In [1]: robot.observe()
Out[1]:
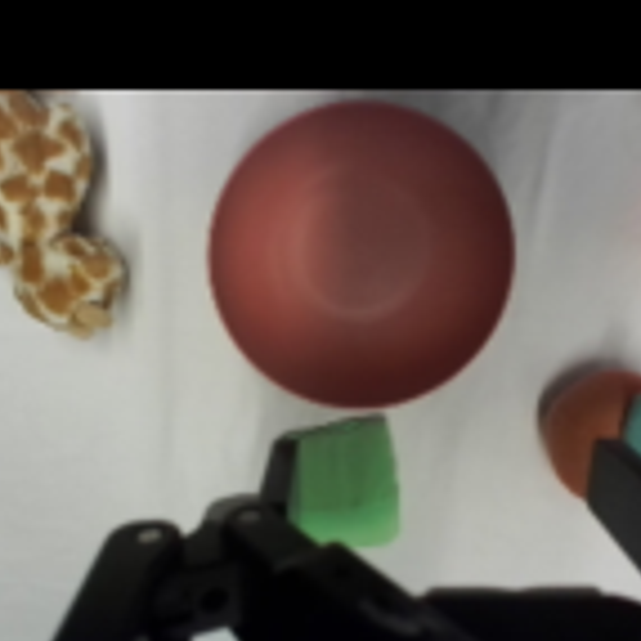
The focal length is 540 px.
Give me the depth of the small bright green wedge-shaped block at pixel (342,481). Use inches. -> 14.9 in
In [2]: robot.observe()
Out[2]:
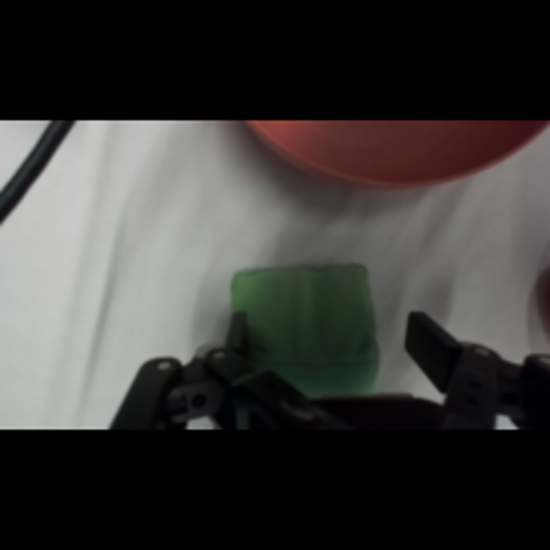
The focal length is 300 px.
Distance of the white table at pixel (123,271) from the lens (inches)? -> 7.2 in
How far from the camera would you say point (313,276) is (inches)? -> 6.5 in
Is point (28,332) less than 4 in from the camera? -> no
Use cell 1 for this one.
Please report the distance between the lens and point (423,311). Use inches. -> 14.5 in
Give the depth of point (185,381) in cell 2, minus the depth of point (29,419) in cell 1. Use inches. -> -12.3 in
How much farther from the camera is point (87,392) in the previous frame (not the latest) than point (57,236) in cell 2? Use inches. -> 8.8 in
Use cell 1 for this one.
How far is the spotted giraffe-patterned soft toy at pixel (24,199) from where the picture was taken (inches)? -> 13.0 in
